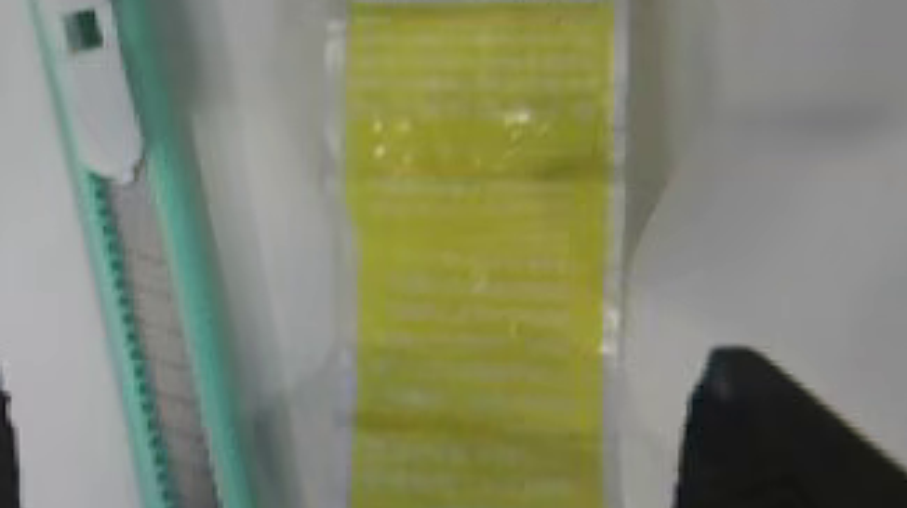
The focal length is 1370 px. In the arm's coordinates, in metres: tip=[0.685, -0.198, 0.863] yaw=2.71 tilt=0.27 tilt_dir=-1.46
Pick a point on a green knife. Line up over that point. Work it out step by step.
Green knife: pixel (138, 258)
Going straight down, the gripper lands at: (391, 220)
Error right in the picture ≈ -0.034 m
Error up in the picture ≈ -0.007 m
Picture right, in the arm's axes = (cos(yaw), sin(yaw)) = (cos(2.71), sin(2.71)) = (-0.908, 0.418)
Picture up, in the arm's axes = (-sin(yaw), cos(yaw)) = (-0.418, -0.908)
Move = error right × picture right + error up × picture up = -0.034 × (-0.908, 0.418) + (-0.007) × (-0.418, -0.908) = (0.034, -0.008) m
Target = tip + move = (0.685, -0.198) + (0.034, -0.008) = (0.719, -0.206) m
Distance to move = √(0.034² + (-0.008)²) = 0.035 m
Lined up already (within 0.02 m)? 0.035 ≥ 0.02, so no
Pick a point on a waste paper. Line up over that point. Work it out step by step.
Waste paper: pixel (478, 330)
Going straight down, the gripper lands at: (391, 220)
Error right in the picture ≈ 0.012 m
Error up in the picture ≈ -0.016 m
Picture right, in the arm's axes = (cos(yaw), sin(yaw)) = (cos(2.71), sin(2.71)) = (-0.908, 0.418)
Picture up, in the arm's axes = (-sin(yaw), cos(yaw)) = (-0.418, -0.908)
Move = error right × picture right + error up × picture up = 0.012 × (-0.908, 0.418) + (-0.016) × (-0.418, -0.908) = (-0.004, 0.020) m
Target = tip + move = (0.685, -0.198) + (-0.004, 0.020) = (0.681, -0.178) m
Distance to move = √((-0.004)² + 0.020²) = 0.02040 m
Lined up already (within 0.02 m)? 0.02040 ≥ 0.02, so no
